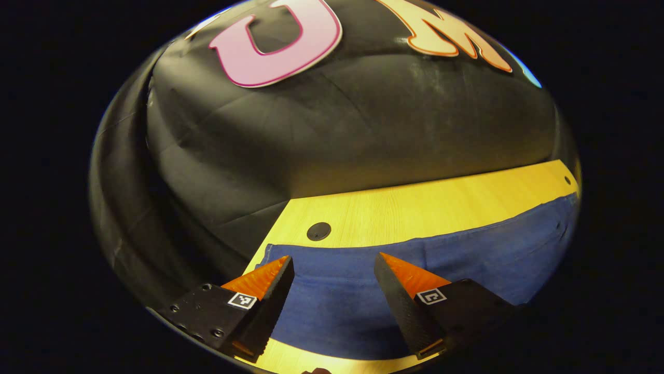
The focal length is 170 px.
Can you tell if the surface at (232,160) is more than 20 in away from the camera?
nope
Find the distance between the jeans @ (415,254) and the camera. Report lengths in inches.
~8.2 in
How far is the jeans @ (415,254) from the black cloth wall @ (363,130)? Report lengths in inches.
~10.2 in
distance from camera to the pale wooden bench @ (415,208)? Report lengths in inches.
~11.7 in
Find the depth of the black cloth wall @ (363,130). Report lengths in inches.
~11.5 in
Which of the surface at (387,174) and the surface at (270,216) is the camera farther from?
the surface at (270,216)
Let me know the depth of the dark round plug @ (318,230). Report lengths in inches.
~12.8 in
